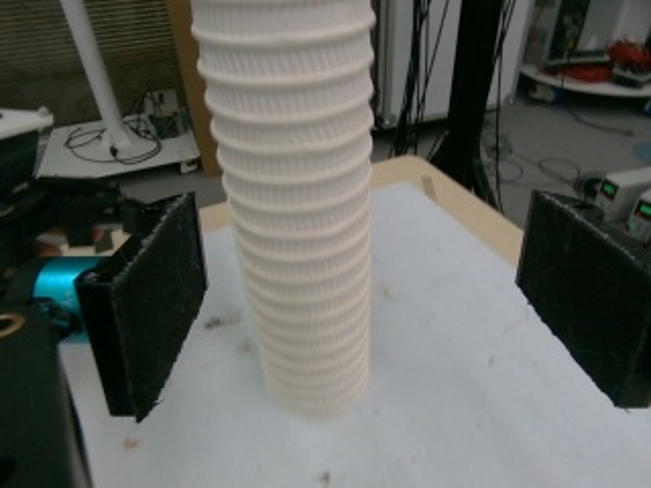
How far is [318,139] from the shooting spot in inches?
7.47

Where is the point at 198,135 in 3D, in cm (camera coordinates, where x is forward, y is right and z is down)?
(189.9, -54.7, -46.9)

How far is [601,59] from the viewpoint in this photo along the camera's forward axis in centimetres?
239.8

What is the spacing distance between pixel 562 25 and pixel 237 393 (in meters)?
2.93

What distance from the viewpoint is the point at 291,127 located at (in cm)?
18.5

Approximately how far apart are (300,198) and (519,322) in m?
0.26

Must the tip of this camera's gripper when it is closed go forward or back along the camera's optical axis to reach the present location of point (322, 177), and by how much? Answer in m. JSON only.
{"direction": "forward", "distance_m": 0.086}

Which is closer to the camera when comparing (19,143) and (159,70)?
(19,143)

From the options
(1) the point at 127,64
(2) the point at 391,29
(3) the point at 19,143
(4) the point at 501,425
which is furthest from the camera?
(1) the point at 127,64

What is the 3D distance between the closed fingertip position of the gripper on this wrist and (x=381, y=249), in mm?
353

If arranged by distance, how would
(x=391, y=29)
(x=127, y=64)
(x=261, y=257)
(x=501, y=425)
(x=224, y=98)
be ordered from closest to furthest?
(x=224, y=98) < (x=261, y=257) < (x=501, y=425) < (x=391, y=29) < (x=127, y=64)

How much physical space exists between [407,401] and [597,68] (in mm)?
2726

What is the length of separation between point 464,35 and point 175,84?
173.8cm

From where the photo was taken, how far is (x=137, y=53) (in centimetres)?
225.9

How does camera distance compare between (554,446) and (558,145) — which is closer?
(554,446)

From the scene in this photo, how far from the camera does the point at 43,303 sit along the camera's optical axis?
7.9cm

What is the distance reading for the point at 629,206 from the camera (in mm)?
1491

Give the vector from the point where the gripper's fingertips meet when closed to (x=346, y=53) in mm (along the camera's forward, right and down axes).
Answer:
(65, -1, -85)

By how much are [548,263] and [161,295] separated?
85 mm

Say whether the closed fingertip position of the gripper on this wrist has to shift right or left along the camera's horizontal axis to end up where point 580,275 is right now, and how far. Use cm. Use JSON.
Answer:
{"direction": "right", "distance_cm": 4.3}

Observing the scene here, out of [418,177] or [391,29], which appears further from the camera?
[391,29]

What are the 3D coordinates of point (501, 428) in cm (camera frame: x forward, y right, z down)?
(30.0, 12.0, 12.6)

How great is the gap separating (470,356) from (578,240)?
28.0cm

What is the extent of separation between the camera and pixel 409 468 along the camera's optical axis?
0.923 ft

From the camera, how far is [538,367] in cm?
33.7

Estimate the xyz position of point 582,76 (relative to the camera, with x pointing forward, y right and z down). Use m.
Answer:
(2.407, 1.414, -0.923)

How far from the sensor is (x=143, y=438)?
1.005 ft
